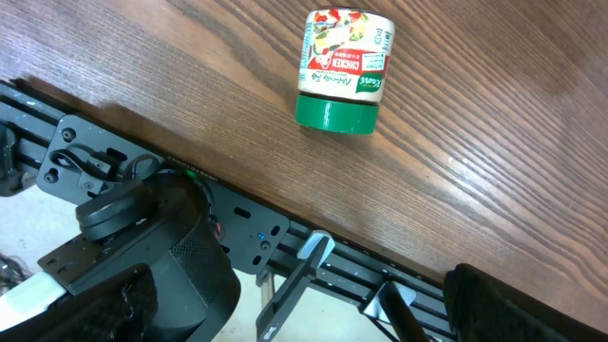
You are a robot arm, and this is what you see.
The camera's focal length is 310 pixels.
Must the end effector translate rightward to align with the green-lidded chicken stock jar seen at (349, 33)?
Yes.

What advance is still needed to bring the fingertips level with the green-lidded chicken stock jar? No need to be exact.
156 mm.

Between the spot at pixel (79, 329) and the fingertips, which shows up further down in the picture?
The spot at pixel (79, 329).

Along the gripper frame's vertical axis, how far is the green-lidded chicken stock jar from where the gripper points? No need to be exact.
Up: 64 mm.

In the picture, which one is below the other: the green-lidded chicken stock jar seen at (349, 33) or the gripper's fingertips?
The gripper's fingertips.

